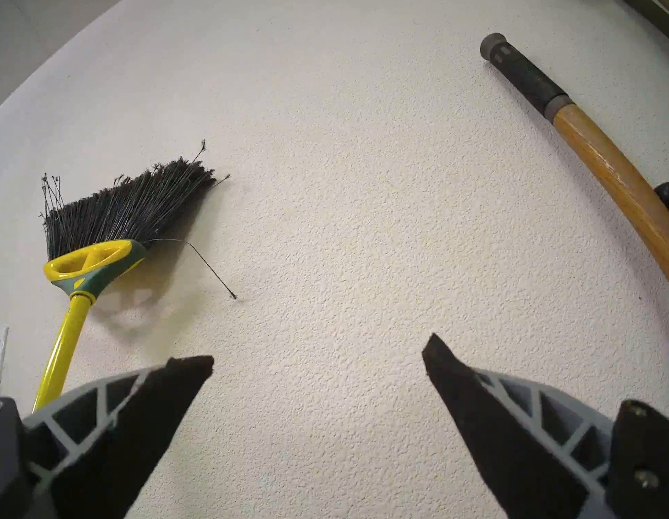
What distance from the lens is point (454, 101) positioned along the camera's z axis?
445mm

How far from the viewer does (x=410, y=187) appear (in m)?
0.404

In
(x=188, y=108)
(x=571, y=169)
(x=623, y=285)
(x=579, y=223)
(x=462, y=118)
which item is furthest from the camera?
(x=188, y=108)

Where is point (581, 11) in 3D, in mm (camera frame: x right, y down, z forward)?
(412, -412, 457)

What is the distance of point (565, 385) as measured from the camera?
0.264 meters

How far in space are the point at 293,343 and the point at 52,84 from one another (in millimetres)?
1787

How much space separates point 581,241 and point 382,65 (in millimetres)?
398

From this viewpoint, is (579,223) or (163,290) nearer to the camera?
(579,223)

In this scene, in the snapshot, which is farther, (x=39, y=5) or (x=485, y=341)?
(x=39, y=5)

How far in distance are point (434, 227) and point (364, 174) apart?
12.2 cm

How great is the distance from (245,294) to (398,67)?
0.414 metres

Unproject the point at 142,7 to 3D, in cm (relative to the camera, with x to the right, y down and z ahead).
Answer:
(-83.6, -112.2, 126.4)

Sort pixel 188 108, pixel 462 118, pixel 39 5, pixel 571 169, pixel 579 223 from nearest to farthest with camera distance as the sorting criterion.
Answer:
pixel 579 223 < pixel 571 169 < pixel 462 118 < pixel 188 108 < pixel 39 5

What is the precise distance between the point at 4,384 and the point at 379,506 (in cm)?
69.3

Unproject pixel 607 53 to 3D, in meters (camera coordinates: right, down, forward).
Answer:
(0.395, -0.297, 0.403)

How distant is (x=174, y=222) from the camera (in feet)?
1.657

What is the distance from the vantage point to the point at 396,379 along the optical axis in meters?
0.311

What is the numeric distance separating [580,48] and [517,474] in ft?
1.961

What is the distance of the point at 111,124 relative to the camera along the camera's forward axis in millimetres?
765

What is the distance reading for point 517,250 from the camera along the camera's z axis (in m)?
0.331

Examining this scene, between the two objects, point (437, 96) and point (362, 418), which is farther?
point (437, 96)

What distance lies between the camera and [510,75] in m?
0.397

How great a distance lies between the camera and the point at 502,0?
0.520 meters
